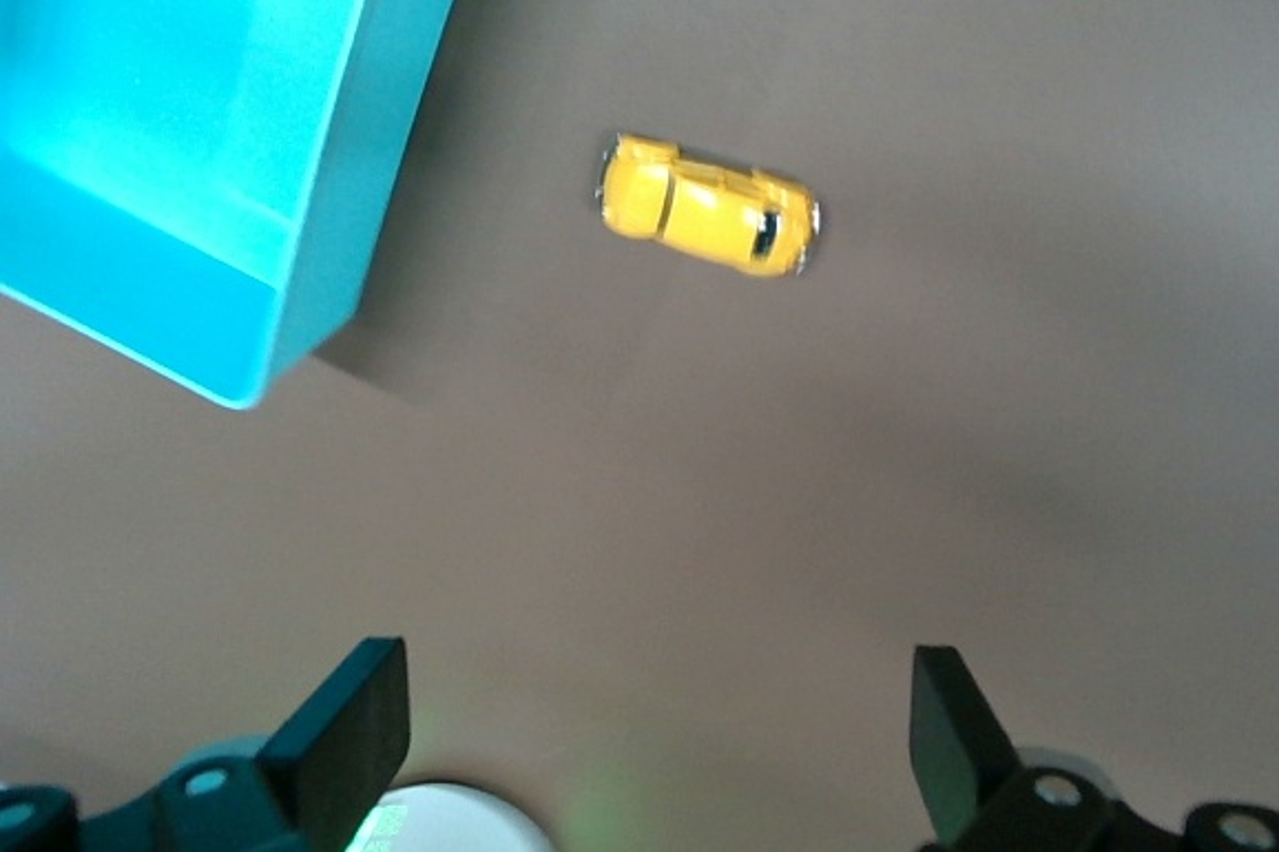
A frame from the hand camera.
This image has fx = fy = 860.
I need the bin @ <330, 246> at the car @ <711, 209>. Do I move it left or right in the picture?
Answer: right
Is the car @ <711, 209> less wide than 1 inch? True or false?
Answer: false
